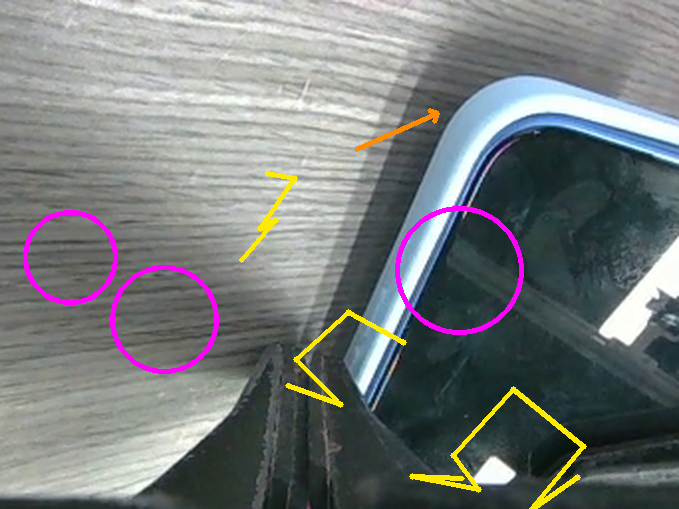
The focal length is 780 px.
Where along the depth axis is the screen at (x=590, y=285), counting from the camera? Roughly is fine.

Around 152 millimetres

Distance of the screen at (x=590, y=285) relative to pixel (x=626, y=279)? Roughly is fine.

Around 7 millimetres

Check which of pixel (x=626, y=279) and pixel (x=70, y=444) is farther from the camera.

Pixel (x=626, y=279)

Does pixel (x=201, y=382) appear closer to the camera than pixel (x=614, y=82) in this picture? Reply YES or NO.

YES

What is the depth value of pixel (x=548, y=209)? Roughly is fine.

Around 140 millimetres

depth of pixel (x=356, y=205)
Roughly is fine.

Around 140 millimetres

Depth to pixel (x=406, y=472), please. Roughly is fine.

Around 87 millimetres

